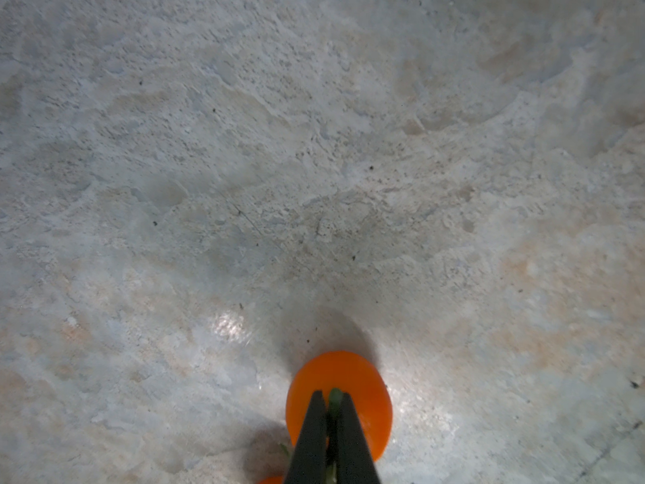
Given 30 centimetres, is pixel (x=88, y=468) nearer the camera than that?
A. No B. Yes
B
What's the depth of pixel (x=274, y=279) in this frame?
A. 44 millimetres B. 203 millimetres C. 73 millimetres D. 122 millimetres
D
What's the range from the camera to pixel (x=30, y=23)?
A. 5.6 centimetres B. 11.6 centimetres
B
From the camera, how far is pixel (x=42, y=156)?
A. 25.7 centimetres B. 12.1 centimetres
B
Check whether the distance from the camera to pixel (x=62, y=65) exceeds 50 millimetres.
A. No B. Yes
B
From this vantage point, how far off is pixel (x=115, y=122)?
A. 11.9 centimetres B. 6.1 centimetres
A
